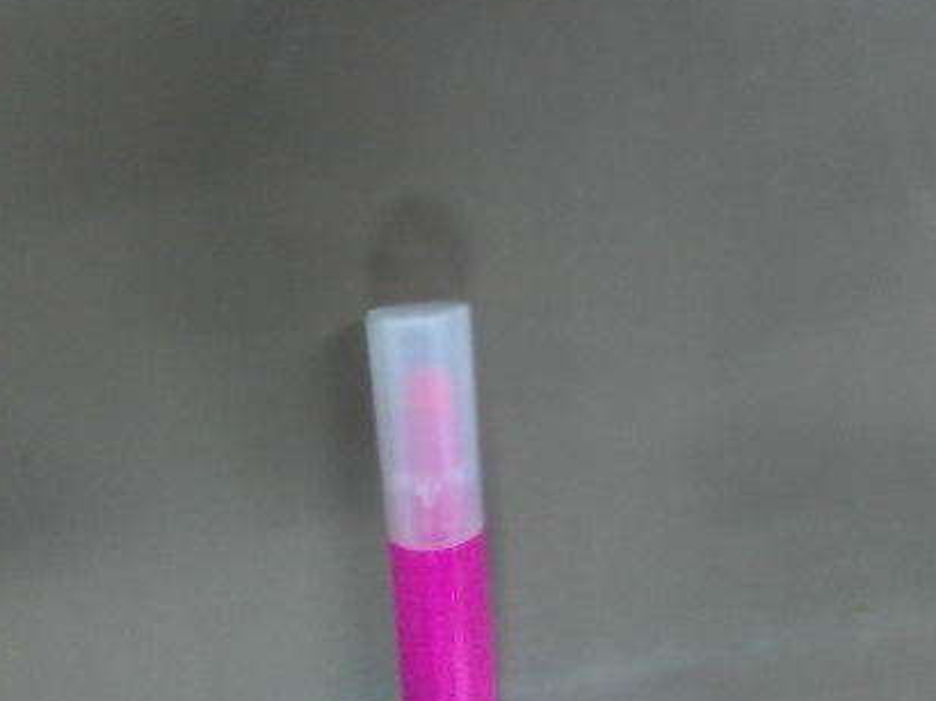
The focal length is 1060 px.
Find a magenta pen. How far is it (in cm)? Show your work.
Position in the image: (421, 355)
Opposite edges: (398, 641), (491, 635)
Span in pixels = √((491 - 398)² + (641 - 635)²) = 93 px
Actual span ≈ 1.6 cm
Distance = focal length · actual span / span in pixels = 1060 · 1.6 / 93 = 18.2 cm
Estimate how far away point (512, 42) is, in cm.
16.2
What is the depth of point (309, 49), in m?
0.162
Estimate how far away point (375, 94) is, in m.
0.163
